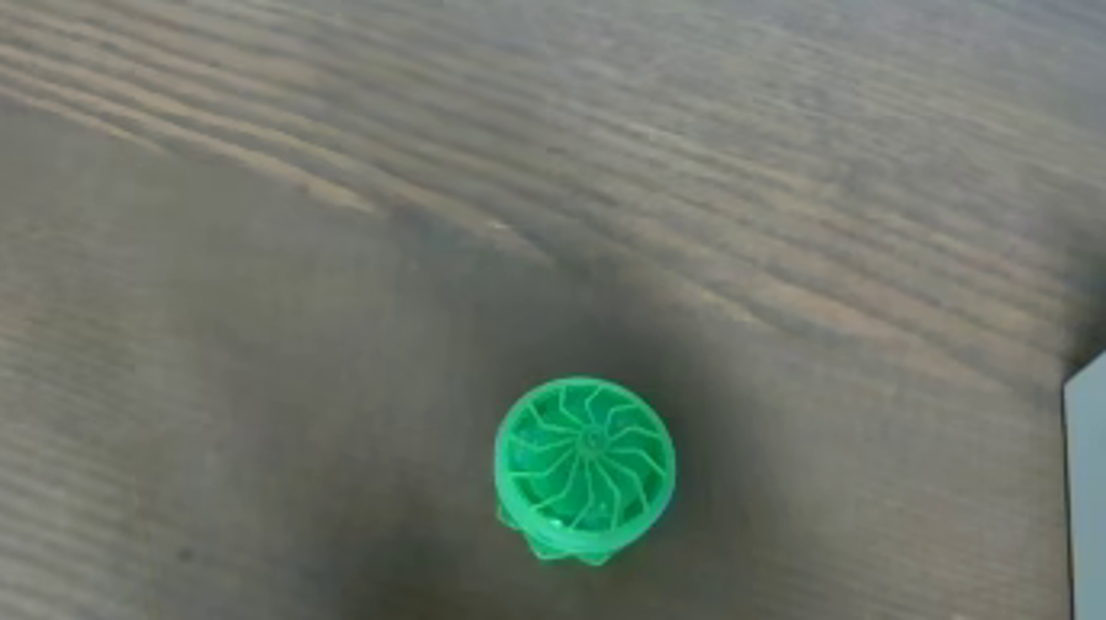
The green round toy — how wide is it in reality?
=> Around 5.0 cm.
What's the distance to the green round toy from the camera position?
=> Around 29.5 cm.
